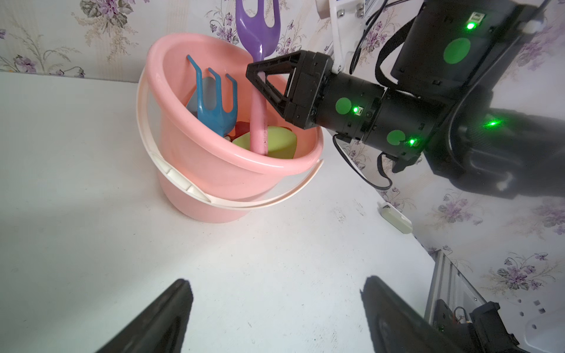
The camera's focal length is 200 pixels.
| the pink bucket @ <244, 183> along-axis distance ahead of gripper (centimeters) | 12.0 |
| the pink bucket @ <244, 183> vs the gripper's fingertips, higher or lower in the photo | higher |
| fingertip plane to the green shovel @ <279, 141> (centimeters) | 22.8 |
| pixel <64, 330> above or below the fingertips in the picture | below |
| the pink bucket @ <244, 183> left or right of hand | left |
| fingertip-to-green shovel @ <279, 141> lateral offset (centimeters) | right by 0.1 |
